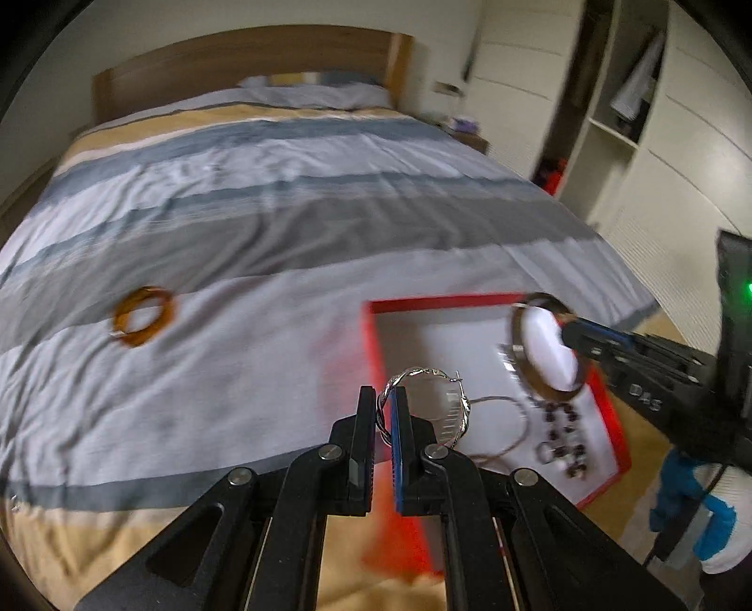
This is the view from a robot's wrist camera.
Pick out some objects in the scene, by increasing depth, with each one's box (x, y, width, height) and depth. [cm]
- red and white box: [363, 294, 268, 214]; 27.2 cm
- pillow: [239, 77, 153, 33]; 107.8 cm
- pillow: [238, 70, 143, 17]; 110.7 cm
- wooden nightstand: [442, 127, 46, 28]; 146.8 cm

